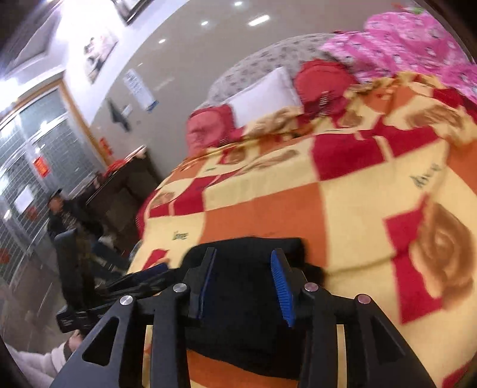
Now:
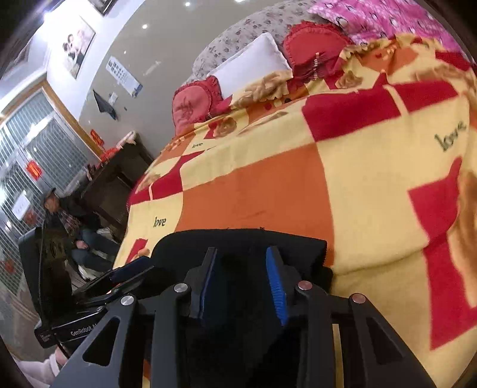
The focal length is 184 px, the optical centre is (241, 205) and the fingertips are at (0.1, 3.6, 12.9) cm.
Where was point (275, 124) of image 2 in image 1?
[288, 163]
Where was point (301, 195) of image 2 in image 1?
[305, 220]
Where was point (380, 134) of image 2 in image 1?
[369, 176]
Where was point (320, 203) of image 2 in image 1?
[319, 227]
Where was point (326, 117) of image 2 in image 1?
[328, 161]
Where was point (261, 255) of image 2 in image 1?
[266, 257]
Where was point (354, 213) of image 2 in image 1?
[343, 234]
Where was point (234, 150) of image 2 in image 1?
[253, 182]
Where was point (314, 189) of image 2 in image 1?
[315, 217]
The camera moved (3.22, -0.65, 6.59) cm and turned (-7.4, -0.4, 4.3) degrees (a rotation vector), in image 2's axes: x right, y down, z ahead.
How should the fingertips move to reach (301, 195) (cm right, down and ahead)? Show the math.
Same point in image 1: (305, 220)
Lens distortion: small
With the camera's turn undone = (305, 220) rotated by (7.4, 0.4, -4.3) degrees = (306, 191)
Parallax in x = 306 - 301 = 5 px, too small to triangulate
Estimated depth ≈ 19.0 cm
Right of the camera ≈ 6.4 cm
Down from the camera ≈ -1.1 cm
From the fingertips = (right, down, depth) - fingertips = (6.4, -1.1, 19.0) - (0.1, 3.6, 12.9) = (6.3, -4.7, 6.1) cm
Between the fingers? no
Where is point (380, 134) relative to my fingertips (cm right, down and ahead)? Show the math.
Same point in image 1: (369, 176)
Lens distortion: too large to triangulate
Estimated depth ≈ 15.4 cm
Right of the camera ≈ 15.9 cm
Down from the camera ≈ -8.1 cm
From the fingertips = (right, down, depth) - fingertips = (15.9, -8.1, 15.4) - (0.1, 3.6, 12.9) = (15.8, -11.7, 2.5) cm
Between the fingers? no
